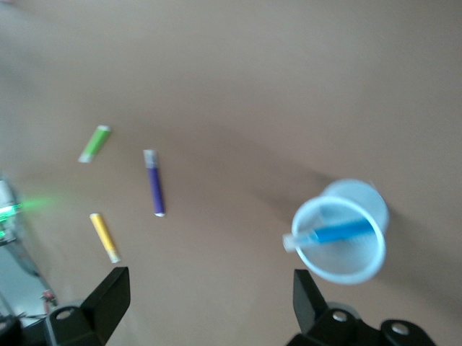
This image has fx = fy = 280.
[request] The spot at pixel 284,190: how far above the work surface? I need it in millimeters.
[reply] 0
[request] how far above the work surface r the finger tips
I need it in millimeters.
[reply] 249
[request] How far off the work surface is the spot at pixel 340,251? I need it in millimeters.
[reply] 38
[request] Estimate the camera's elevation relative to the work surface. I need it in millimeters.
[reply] 366
